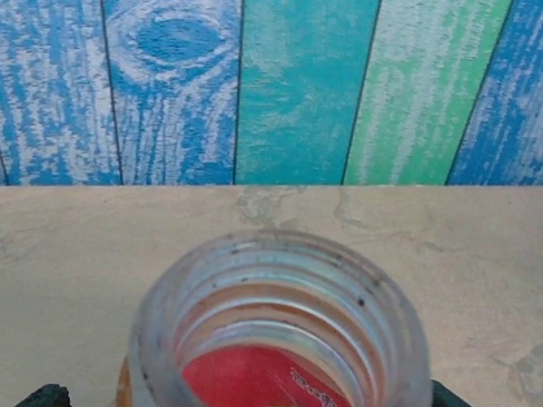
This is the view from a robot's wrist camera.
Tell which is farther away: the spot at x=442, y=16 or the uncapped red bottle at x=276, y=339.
spot at x=442, y=16
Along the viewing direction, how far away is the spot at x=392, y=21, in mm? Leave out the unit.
373
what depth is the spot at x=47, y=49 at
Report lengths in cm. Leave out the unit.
35.1
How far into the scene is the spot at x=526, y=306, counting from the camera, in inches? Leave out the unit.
13.5
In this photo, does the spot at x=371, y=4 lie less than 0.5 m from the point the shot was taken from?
Yes.
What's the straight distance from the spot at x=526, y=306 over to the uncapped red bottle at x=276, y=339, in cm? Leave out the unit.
30.3
